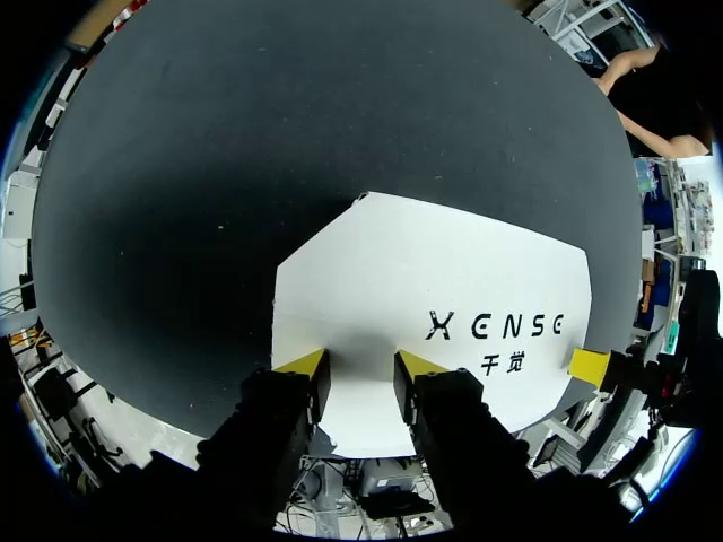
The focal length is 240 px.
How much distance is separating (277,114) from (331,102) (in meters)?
0.039

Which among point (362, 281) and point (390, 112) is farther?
point (390, 112)

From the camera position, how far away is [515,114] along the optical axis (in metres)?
0.163

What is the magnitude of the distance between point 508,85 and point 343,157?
0.674ft

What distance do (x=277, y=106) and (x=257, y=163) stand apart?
4.6 cm

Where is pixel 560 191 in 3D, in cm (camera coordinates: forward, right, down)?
(17.5, 20.4, -7.6)

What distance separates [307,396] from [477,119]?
0.220m

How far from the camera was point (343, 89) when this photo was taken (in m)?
0.138

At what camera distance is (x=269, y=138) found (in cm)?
13.3

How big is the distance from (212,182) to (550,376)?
304mm

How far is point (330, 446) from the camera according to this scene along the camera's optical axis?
0.494 feet

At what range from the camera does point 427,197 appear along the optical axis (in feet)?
0.497

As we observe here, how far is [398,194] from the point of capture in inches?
5.83

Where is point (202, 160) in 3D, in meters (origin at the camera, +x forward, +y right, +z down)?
(0.126, -0.111, -0.072)

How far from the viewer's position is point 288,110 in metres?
0.133

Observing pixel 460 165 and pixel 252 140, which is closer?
pixel 252 140

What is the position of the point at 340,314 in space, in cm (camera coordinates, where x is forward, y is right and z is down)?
(11.2, -1.1, 2.3)

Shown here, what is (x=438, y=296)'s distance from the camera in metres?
0.118

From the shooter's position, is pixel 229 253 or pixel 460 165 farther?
pixel 460 165

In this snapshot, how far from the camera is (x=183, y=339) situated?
0.425 feet

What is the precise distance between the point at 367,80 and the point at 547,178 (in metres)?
0.187
